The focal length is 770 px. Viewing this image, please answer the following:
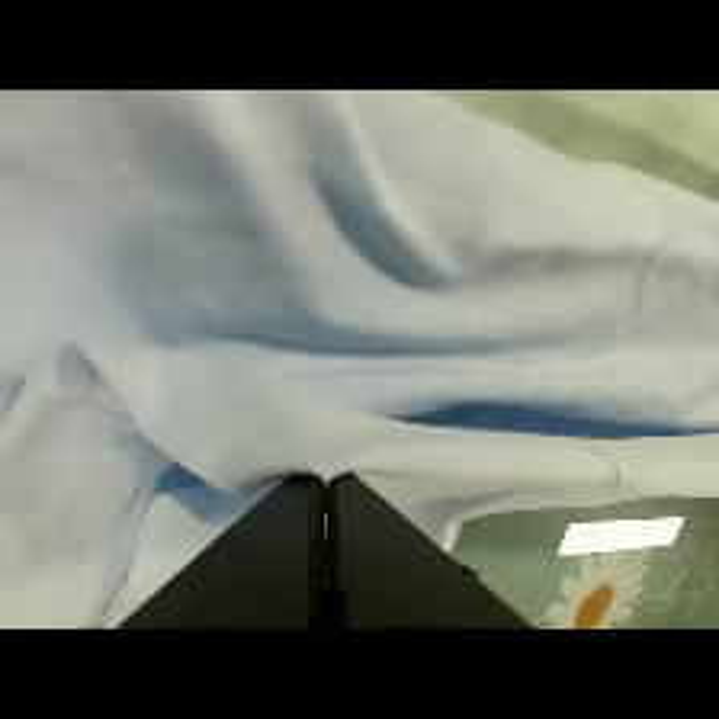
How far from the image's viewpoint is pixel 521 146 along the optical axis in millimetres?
318

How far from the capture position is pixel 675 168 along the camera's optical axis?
0.390 meters

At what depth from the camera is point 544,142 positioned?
0.331 m

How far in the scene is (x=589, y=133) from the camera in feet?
1.126

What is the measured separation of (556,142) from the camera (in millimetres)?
334

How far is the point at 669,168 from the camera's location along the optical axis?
1.264ft

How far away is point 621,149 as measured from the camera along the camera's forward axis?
36.0cm

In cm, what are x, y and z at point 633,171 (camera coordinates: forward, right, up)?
(36.7, 14.2, 9.5)

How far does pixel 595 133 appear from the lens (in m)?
0.346

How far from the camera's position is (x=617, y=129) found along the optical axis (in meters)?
0.354
